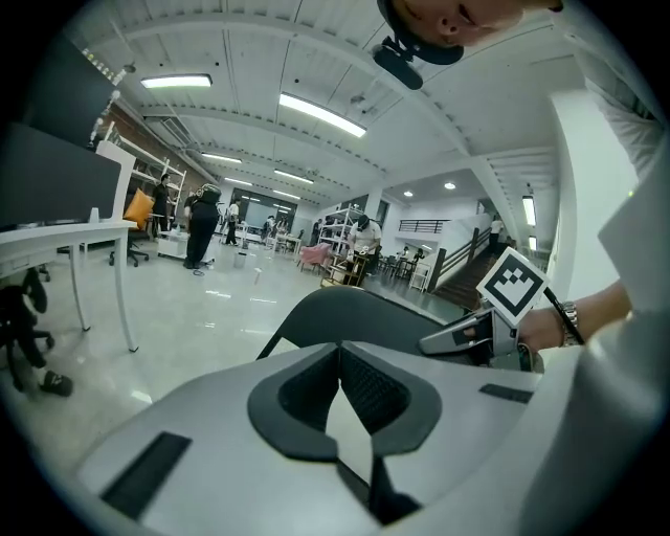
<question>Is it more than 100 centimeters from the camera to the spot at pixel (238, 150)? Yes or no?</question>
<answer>Yes</answer>
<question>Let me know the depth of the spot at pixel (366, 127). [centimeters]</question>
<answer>207 centimeters.</answer>
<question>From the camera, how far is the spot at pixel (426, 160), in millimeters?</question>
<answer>It's 2421 millimeters away.</answer>
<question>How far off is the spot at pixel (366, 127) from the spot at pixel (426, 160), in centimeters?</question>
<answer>I'd say 128 centimeters.</answer>
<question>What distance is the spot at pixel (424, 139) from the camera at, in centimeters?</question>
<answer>That's 193 centimeters.</answer>
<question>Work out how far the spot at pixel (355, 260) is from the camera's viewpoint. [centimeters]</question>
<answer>Estimated at 279 centimeters.</answer>
